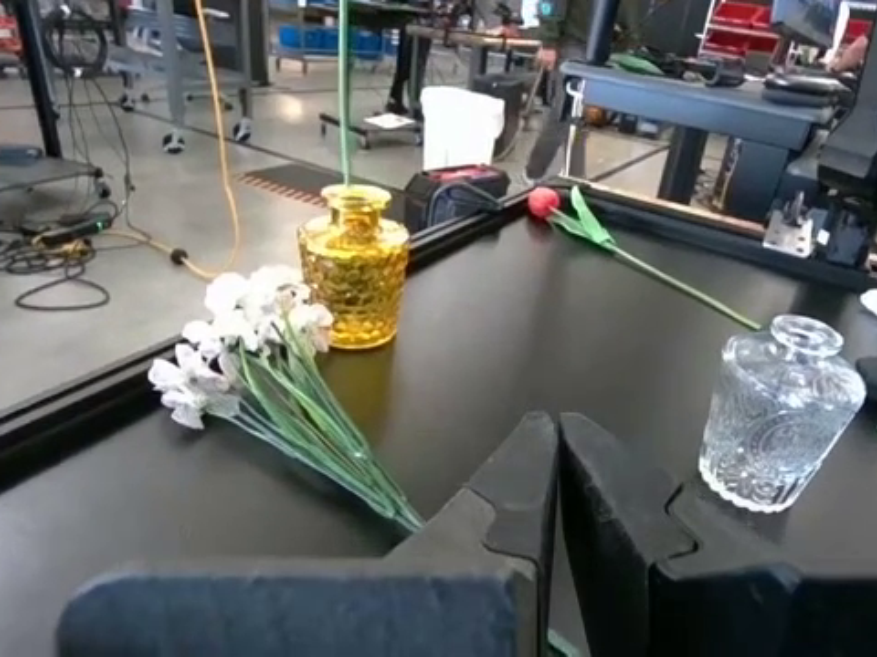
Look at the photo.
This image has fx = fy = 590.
Projected onto the approach axis, the distance from the fingertips to the amber vase comes to 27.1 centimetres.
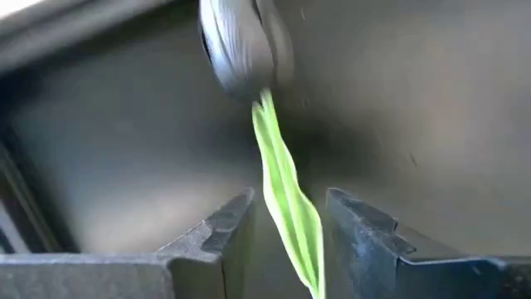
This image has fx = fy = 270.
Projected onto the approach axis, the distance from the fingertips to the dark tulip at 236,41 comes to 0.6 centimetres.
